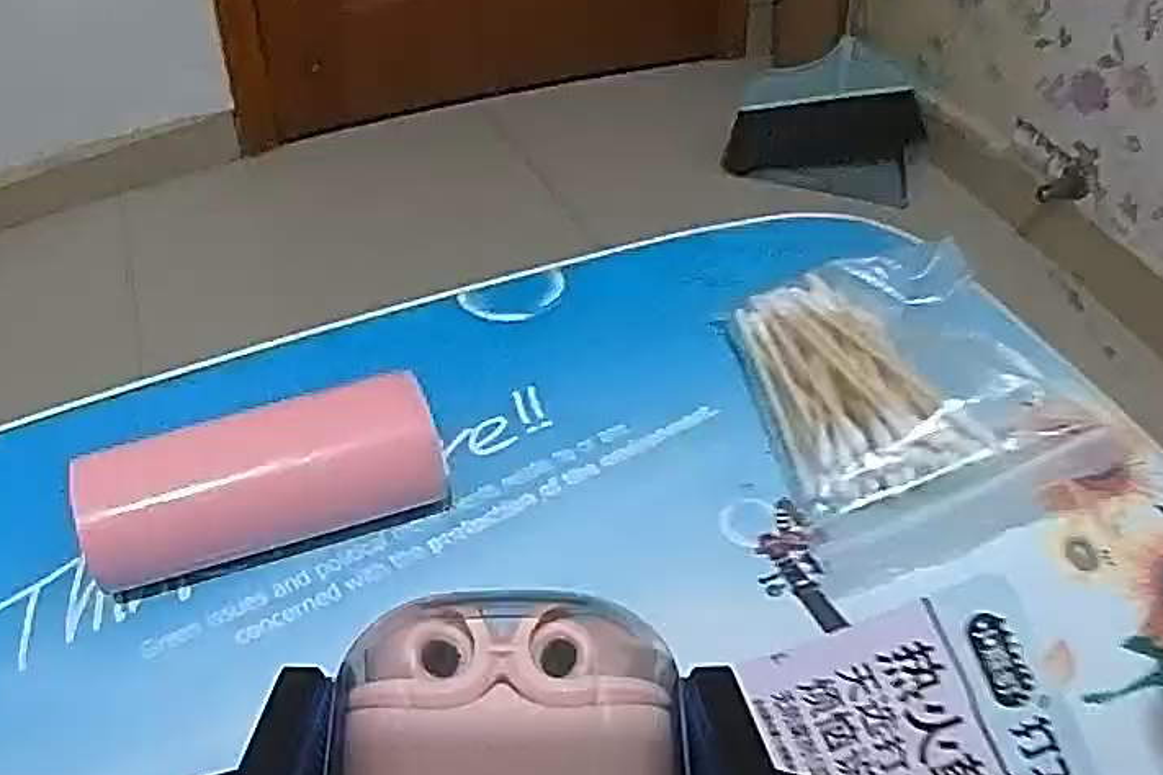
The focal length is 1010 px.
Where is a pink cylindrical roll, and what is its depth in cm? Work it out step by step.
Location: (331, 460)
Edges: (75, 531), (436, 432)
Span in pixels = √((436 − 75)² + (531 − 432)²) = 374 px
Physical span ≈ 8.6 cm
Depth = focal length × physical span ÷ span in pixels = 1010 × 8.6 ÷ 374 = 23.2 cm
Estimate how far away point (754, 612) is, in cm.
21.8
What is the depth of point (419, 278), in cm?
125.0
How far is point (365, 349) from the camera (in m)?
0.293
